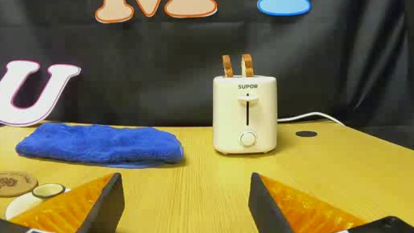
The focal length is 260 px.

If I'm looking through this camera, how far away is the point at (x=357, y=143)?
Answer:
506 millimetres
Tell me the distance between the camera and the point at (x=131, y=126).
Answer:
811 millimetres
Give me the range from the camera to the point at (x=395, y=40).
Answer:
627 millimetres
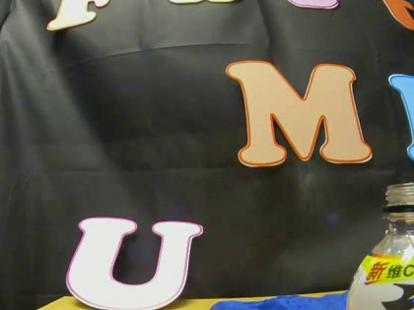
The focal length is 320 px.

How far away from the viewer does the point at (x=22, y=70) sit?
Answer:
770 millimetres
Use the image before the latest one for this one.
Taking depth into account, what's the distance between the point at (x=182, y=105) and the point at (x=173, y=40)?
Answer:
226 millimetres
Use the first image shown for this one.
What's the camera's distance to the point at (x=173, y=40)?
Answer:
735 millimetres
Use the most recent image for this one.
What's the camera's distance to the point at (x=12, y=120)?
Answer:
718 millimetres
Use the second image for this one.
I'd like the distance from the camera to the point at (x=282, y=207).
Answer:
732 millimetres
